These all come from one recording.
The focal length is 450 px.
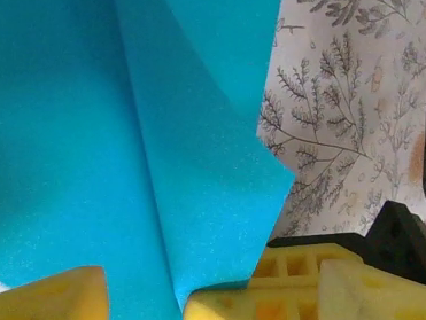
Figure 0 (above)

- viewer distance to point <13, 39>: 3.8 in
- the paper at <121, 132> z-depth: 4.8 in
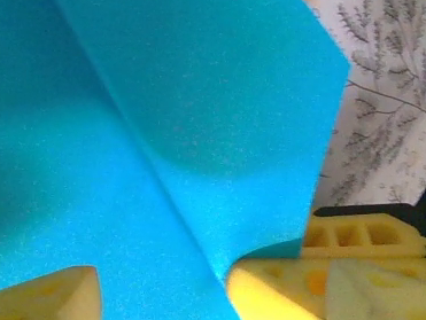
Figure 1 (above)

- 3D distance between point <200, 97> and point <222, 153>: 0.7 in
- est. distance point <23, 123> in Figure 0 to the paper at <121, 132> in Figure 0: 1.1 in
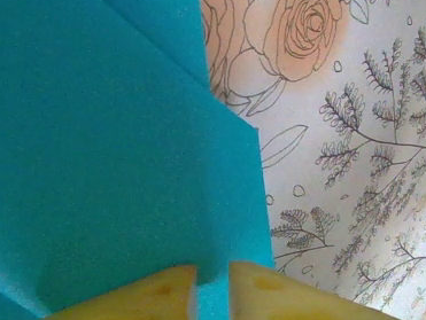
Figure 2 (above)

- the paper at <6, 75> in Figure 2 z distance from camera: 2.3 in
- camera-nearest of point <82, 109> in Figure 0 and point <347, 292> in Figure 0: point <347, 292> in Figure 0
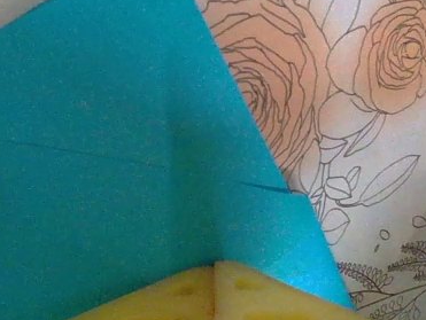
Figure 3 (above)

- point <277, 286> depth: 3.2 in
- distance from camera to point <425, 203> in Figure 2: 8.4 in
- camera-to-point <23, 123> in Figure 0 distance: 4.1 in
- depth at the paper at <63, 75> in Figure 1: 3.9 in
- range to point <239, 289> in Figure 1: 5.8 in
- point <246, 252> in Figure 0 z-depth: 5.8 in
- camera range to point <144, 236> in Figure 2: 3.3 in
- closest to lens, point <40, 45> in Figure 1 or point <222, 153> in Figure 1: point <40, 45> in Figure 1
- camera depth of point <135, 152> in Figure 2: 3.0 in
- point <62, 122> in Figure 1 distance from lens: 4.1 in
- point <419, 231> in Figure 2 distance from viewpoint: 8.8 in
